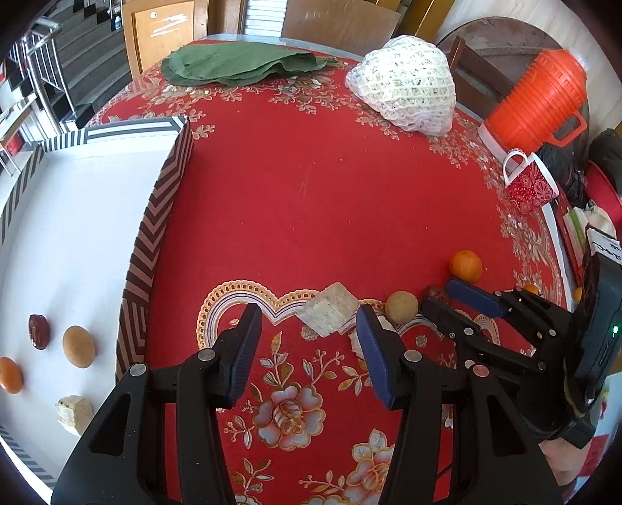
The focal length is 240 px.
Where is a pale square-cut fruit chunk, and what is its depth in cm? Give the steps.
Location: (331, 309)
Edges: (311, 329), (348, 291)
Apparent span = √((348 - 311)² + (329 - 291)²) = 53 px
Physical span ≈ 3.1 cm
Distance from the camera = focal length · physical span / apparent span = 240 · 3.1 / 53 = 14.0 cm
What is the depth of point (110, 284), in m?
0.127
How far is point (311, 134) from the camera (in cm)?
22.6
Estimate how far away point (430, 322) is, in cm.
17.2
